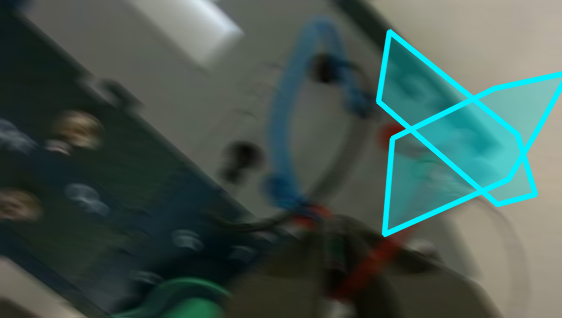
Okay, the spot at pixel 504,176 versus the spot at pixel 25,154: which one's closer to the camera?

spot at pixel 25,154

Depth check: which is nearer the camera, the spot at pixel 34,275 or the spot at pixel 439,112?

spot at pixel 439,112

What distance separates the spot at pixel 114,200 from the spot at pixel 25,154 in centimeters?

4.6

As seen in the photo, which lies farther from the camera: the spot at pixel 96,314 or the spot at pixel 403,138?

spot at pixel 96,314

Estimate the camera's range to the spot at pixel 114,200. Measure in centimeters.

19.9

